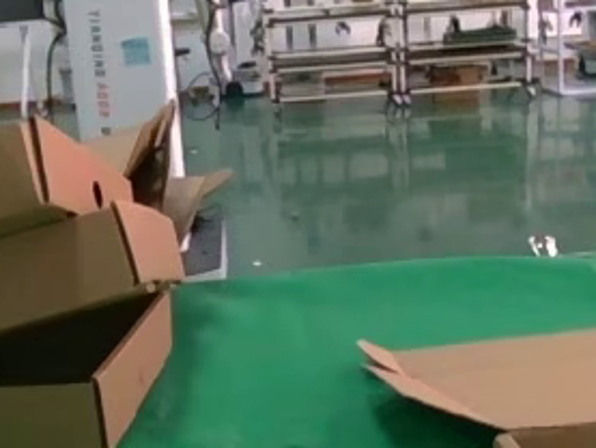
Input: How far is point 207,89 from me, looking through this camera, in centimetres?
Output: 572.7 centimetres.
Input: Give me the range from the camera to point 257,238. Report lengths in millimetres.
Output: 3364 millimetres.
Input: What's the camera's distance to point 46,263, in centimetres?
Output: 51.3 centimetres.
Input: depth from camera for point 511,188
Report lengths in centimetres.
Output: 382.4 centimetres.
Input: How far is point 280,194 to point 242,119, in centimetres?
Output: 165.1 centimetres.
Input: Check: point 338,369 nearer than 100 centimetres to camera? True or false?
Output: True.
